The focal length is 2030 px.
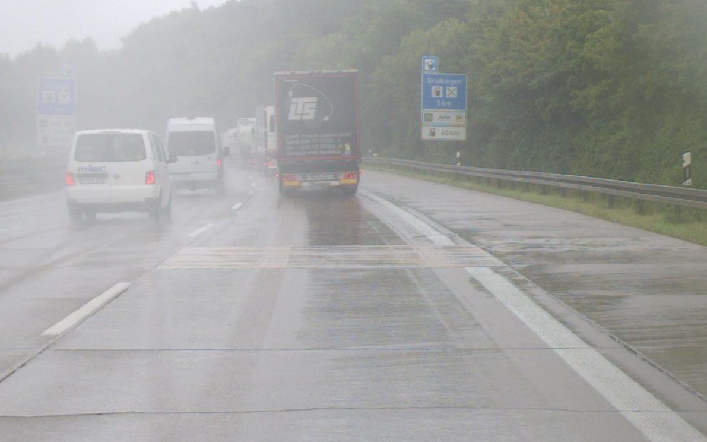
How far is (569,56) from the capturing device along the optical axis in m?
77.9

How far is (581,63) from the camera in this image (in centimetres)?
7630

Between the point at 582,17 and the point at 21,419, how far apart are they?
67.0 m

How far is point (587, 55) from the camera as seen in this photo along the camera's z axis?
77.2 m

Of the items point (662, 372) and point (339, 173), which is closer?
point (662, 372)

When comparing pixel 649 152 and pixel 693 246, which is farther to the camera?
pixel 649 152

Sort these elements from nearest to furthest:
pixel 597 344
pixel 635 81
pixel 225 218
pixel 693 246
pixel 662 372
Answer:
pixel 662 372 < pixel 597 344 < pixel 693 246 < pixel 225 218 < pixel 635 81

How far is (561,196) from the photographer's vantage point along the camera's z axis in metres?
52.2

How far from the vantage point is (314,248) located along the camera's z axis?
62.4 m

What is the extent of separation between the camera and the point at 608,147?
73.8 meters

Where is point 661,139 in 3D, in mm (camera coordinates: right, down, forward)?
(9683, -2540, 63791)

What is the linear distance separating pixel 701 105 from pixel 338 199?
38.4ft

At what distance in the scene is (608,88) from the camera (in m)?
71.6

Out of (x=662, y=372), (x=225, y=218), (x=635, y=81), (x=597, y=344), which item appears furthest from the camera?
(x=635, y=81)

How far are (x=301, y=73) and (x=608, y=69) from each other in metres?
15.5

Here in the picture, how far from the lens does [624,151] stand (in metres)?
70.5

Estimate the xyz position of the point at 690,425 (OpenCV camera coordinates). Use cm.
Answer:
(183, 110, 1108)

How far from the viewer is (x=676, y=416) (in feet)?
37.2

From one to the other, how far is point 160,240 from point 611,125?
36.4 metres

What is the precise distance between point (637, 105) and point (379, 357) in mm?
11318

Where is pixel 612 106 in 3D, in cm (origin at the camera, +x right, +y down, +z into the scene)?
(900, -396, 7057)

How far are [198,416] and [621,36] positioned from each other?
62.3 m

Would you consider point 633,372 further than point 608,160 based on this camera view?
No
